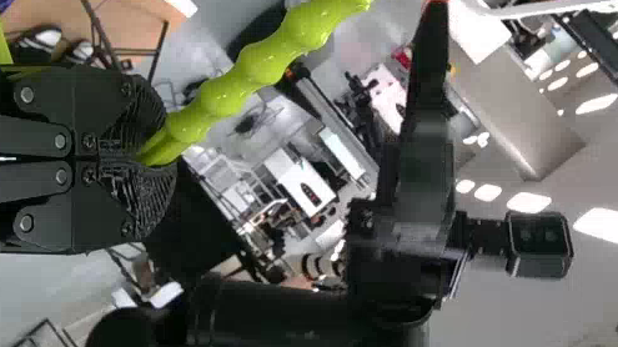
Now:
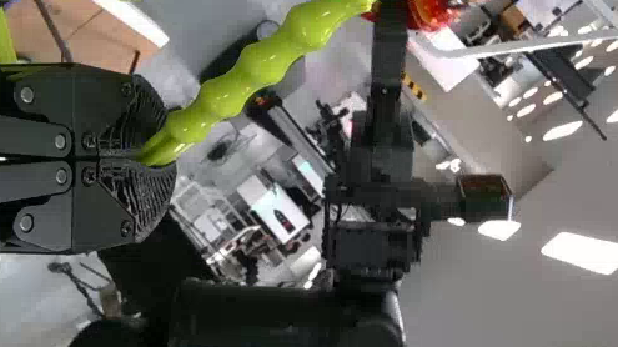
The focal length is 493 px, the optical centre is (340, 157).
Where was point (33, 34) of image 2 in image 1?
[63, 2]
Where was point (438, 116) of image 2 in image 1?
[467, 90]
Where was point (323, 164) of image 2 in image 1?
[352, 136]
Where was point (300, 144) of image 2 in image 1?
[328, 116]
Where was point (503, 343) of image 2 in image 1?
[532, 319]
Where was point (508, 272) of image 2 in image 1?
hidden
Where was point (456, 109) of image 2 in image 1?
[485, 81]
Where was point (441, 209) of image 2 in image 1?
moved
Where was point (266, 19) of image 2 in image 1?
out of view
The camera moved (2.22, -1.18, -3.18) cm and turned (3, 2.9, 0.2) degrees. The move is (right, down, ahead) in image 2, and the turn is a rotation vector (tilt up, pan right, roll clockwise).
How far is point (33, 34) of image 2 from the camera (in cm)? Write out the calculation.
Same point in image 1: (63, 2)
Lens distortion: small
Corrected for the turn = (63, 2) rotated by (-3, -2.9, -0.2) degrees = (33, 27)
Shift in y = 27 - 34 = -7 px, too small to triangulate
Depth ≈ 155.3 cm
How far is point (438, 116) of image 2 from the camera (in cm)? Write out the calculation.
Same point in image 1: (467, 90)
Lens distortion: small
Corrected for the turn = (467, 90) rotated by (-3, -2.9, -0.2) degrees = (440, 116)
Shift in x = 440 - 438 = 2 px, too small to triangulate
Depth ≈ 702.5 cm
